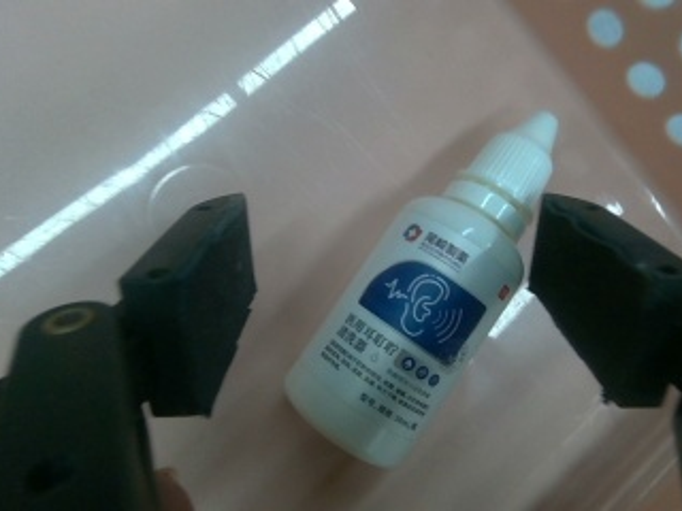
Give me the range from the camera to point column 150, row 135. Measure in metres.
About 0.116 m.

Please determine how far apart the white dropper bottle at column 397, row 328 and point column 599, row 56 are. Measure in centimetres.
Estimated: 8.3 cm.

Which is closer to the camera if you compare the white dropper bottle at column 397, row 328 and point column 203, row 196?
The white dropper bottle at column 397, row 328 is nearer the lens.

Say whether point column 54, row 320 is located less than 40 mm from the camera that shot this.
Nope.

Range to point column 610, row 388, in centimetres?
I'd estimate 7.7 cm.

